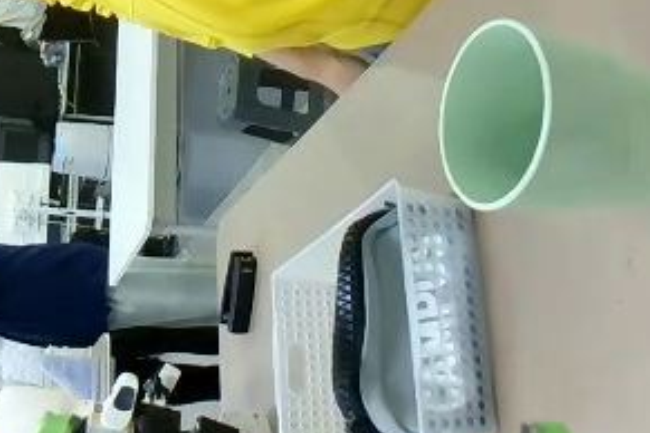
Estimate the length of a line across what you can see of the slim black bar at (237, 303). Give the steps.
Real span ≈ 12.3 cm
Edge pixels: (233, 334), (244, 252)
Span in pixels = √((244 − 233)² + (334 − 252)²) = 83 px
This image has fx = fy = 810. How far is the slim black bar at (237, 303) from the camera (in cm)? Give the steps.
Distance = focal length × real span ÷ span in pixels = 810 × 12.3 ÷ 83 = 120.0 cm
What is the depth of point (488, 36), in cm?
36.3
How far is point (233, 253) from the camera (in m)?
1.181
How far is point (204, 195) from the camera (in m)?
2.775
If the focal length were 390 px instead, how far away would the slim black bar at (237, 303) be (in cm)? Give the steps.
Distance = focal length × real span ÷ span in pixels = 390 × 12.3 ÷ 83 = 57.8 cm
